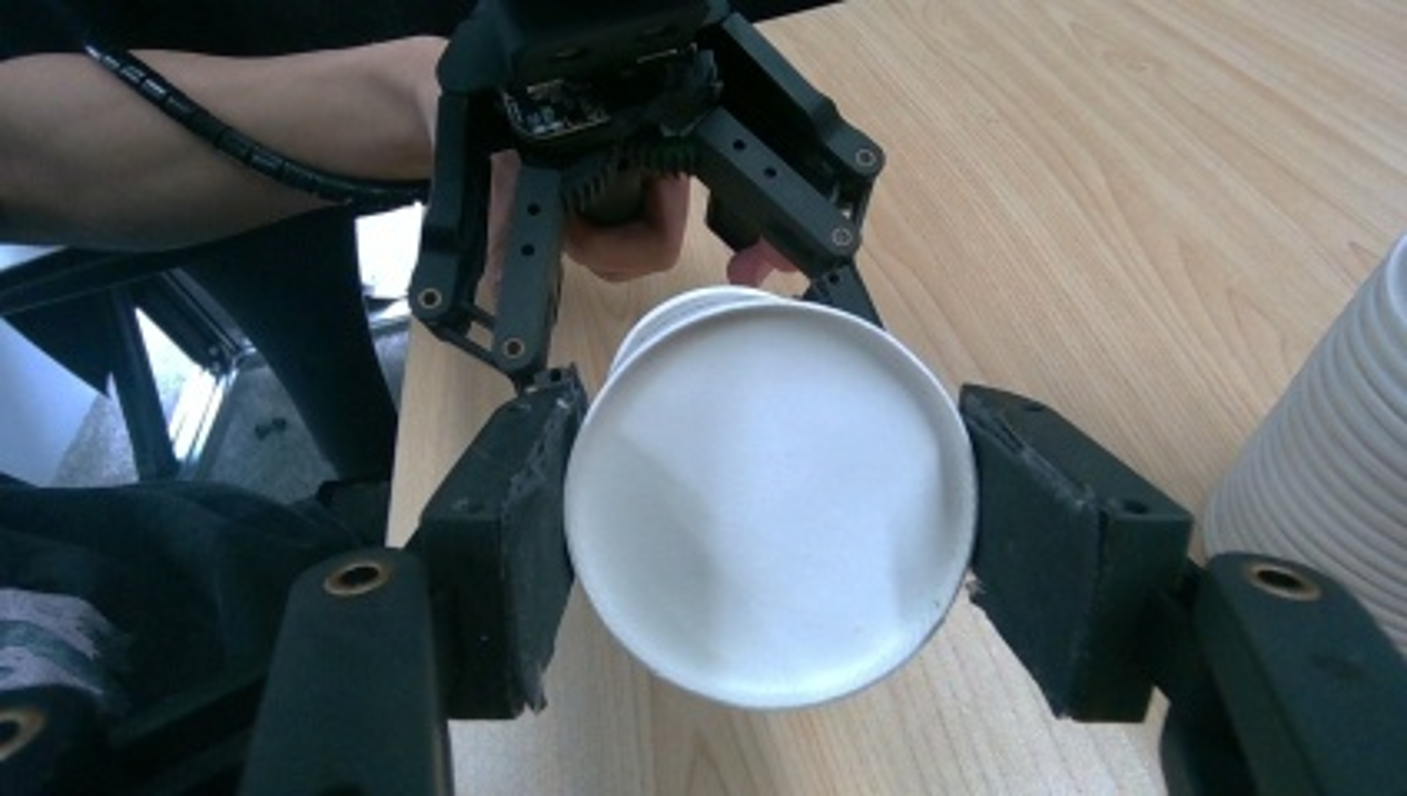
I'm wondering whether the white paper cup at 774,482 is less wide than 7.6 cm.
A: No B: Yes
B

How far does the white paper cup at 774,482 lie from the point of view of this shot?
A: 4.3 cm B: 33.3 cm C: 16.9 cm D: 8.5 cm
D

